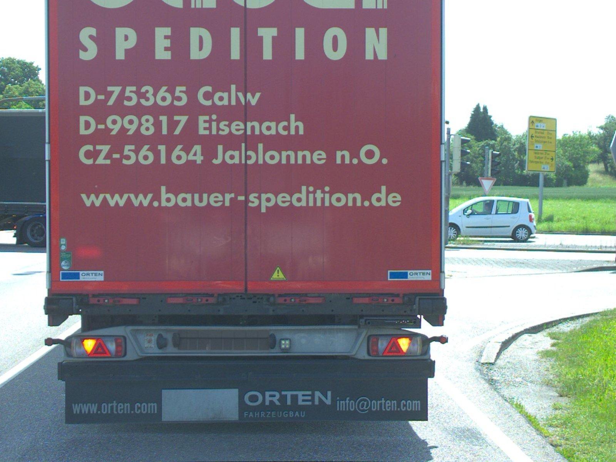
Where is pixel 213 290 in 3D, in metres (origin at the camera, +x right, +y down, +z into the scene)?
(-0.60, 0.37, 8.35)

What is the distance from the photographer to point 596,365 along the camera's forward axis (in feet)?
41.9

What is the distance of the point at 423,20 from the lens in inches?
328

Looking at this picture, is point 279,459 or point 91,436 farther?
point 91,436

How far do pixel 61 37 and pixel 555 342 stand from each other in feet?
26.6

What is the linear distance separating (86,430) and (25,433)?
0.43 meters

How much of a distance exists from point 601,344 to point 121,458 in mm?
8134

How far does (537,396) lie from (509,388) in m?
0.28

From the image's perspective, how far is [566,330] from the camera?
16.6 metres

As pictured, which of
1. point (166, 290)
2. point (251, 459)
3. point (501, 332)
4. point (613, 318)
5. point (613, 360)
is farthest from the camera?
point (613, 318)

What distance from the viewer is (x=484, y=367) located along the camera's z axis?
12452mm

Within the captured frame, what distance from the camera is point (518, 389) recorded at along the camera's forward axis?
11.4 m

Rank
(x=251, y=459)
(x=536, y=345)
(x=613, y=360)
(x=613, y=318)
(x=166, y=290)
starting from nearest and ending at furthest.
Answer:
(x=251, y=459)
(x=166, y=290)
(x=613, y=360)
(x=536, y=345)
(x=613, y=318)

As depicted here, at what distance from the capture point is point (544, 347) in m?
14.5

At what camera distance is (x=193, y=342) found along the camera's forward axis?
28.0 feet

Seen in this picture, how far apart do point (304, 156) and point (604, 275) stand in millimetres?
20242

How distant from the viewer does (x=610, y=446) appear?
851 centimetres

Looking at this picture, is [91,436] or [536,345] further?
[536,345]

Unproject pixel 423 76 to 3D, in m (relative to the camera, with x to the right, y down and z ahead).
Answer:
(0.73, -0.97, 8.34)

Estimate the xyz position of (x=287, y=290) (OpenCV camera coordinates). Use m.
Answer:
(-0.13, 0.37, 8.37)

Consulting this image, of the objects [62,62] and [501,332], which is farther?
[501,332]

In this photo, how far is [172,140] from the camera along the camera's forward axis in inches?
332

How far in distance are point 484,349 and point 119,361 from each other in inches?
242
